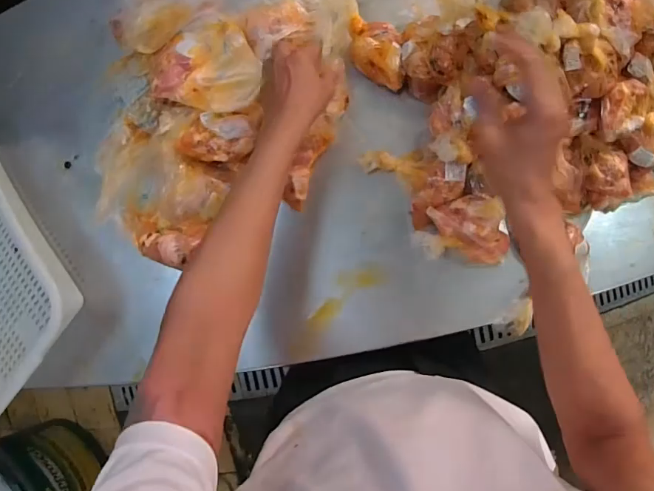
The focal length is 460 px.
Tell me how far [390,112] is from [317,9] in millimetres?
183

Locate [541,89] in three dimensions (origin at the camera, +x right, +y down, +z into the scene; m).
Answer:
(0.165, -0.118, 0.306)

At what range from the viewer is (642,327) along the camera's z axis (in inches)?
50.81

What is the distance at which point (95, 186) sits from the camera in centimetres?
59.0

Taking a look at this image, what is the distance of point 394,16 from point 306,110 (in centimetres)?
24.3

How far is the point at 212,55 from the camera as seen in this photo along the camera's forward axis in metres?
0.55

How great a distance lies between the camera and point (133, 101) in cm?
59.2

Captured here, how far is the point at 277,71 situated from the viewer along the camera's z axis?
48.5 centimetres

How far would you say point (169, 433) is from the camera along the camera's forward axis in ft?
0.86

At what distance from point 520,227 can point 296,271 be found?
12.45 inches

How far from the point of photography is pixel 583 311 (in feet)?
1.07

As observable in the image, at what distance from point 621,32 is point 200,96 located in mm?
532

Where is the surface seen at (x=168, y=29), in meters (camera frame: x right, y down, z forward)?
(-0.223, -0.299, 0.556)

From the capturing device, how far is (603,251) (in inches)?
21.32

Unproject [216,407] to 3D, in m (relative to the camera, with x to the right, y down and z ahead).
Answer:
(-0.087, 0.129, 0.337)

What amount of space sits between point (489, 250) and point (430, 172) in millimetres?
117

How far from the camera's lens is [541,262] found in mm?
339
